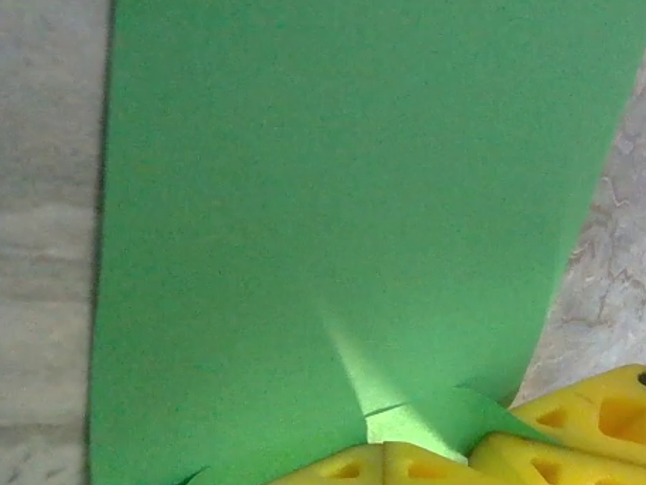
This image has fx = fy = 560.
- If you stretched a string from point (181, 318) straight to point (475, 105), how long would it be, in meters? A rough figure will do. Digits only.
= 0.05
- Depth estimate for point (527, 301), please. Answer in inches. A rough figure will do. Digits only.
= 5
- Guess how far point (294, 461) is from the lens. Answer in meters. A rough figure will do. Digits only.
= 0.08
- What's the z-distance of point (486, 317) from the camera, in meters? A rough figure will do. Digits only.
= 0.11
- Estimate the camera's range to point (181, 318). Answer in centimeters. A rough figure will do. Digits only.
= 6
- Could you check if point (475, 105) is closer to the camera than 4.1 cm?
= No
